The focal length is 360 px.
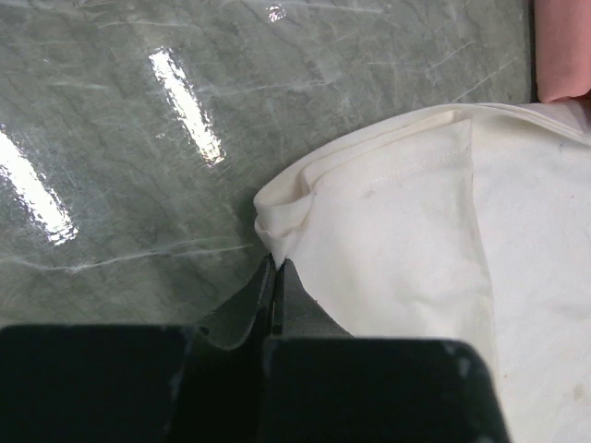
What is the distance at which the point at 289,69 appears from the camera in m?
0.163

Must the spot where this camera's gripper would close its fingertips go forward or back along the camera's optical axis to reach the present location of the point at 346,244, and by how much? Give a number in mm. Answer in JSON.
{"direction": "forward", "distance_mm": 35}

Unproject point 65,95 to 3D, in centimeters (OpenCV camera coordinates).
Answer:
(-8.5, -4.8, 13.3)

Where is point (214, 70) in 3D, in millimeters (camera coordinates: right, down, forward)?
(-33, -65, 152)

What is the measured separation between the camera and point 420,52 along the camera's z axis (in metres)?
0.188

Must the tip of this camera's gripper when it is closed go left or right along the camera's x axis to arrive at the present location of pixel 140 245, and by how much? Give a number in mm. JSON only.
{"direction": "left", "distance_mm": 58}

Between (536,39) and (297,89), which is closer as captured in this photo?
(297,89)

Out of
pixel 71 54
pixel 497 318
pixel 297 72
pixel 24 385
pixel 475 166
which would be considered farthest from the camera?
pixel 497 318

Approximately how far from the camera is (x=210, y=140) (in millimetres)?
155

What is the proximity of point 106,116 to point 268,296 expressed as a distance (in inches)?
3.84

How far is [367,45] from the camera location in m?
0.176

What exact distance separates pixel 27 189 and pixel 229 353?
13.3 centimetres

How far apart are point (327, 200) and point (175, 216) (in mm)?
71

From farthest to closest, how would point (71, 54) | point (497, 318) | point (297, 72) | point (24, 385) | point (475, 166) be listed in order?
1. point (497, 318)
2. point (475, 166)
3. point (297, 72)
4. point (71, 54)
5. point (24, 385)

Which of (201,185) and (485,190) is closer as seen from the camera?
(201,185)

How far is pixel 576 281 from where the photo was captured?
0.862 feet

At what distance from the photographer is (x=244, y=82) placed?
0.157 m

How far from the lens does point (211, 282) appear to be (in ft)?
0.542

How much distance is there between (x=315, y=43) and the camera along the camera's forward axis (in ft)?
0.544

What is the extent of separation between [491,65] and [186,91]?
0.173 meters

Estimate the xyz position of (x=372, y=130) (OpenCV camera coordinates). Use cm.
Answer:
(3.9, -4.6, 17.8)

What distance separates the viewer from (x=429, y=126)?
191 mm

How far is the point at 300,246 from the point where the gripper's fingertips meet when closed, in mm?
29

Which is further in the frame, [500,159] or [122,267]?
[500,159]

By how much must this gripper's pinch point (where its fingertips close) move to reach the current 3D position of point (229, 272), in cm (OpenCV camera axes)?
(-2.4, 0.5, 1.8)

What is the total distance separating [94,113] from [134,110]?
1.4cm

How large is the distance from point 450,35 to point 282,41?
0.097 meters
